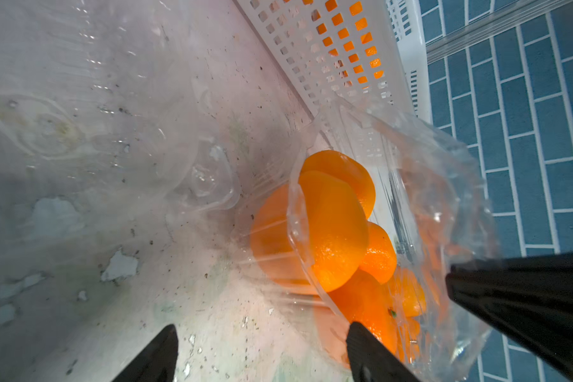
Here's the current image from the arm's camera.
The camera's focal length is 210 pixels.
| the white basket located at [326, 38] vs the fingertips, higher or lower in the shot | Higher. |
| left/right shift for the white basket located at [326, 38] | Right: 5 cm. |
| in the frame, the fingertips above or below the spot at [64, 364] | Above. |
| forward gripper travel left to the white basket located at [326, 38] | 16 cm. |
